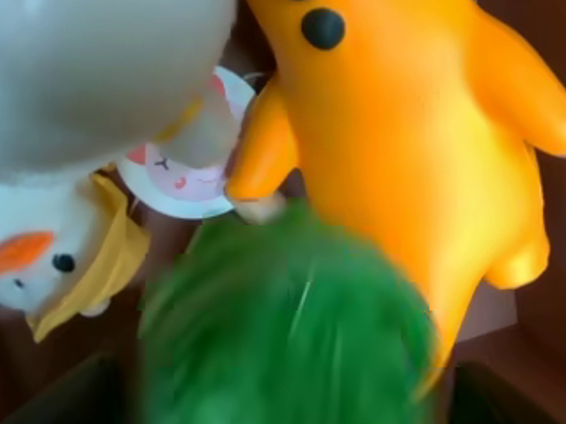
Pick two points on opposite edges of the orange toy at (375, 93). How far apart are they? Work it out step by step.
Real size ≈ 8.4 cm
Edges: (231, 177), (500, 21)
Size in the image = √((500 − 231)² + (177 − 21)²) = 311 px
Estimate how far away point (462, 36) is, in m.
0.132
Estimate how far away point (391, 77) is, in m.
0.133
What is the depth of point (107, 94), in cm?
11.3
